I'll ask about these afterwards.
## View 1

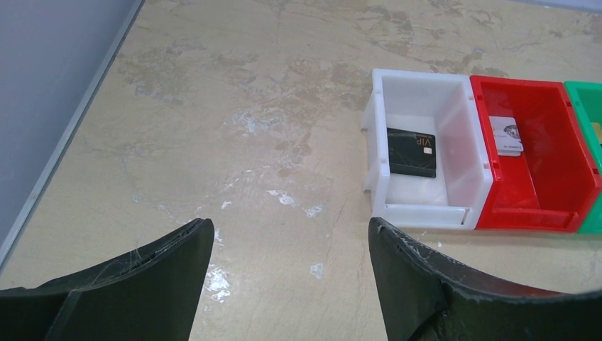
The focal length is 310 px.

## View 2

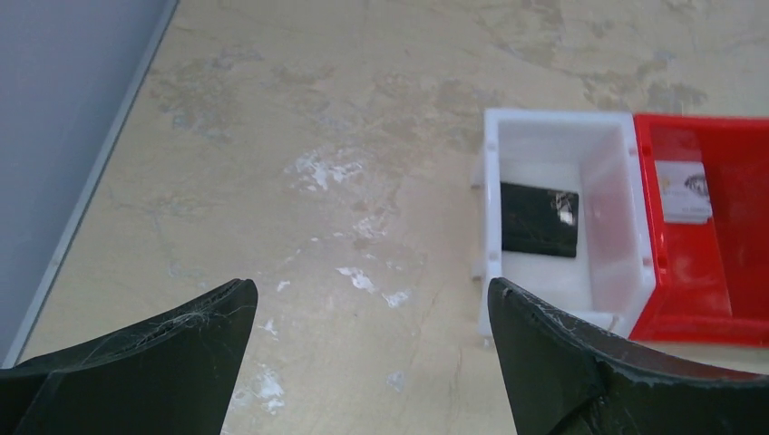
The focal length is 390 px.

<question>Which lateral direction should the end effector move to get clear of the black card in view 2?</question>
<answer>left</answer>
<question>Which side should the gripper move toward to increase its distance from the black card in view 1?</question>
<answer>left</answer>
